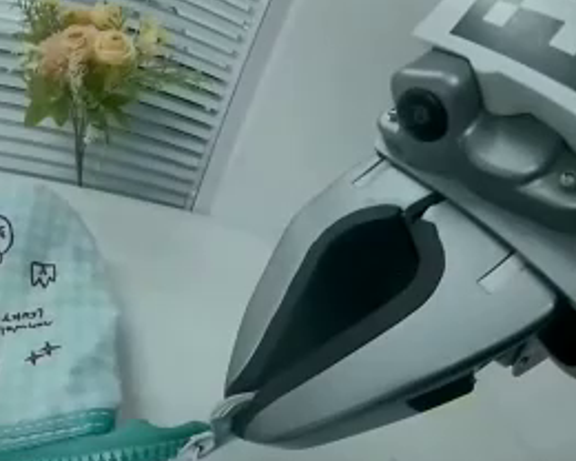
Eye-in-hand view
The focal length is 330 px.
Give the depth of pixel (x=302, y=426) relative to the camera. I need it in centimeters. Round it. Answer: 9
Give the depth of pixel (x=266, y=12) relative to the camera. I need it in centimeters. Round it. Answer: 50
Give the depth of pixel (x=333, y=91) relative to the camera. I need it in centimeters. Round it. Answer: 59
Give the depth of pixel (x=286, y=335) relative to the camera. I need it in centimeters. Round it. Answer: 12
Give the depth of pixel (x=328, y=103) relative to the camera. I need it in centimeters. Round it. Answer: 60
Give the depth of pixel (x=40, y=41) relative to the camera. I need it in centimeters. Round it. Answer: 33
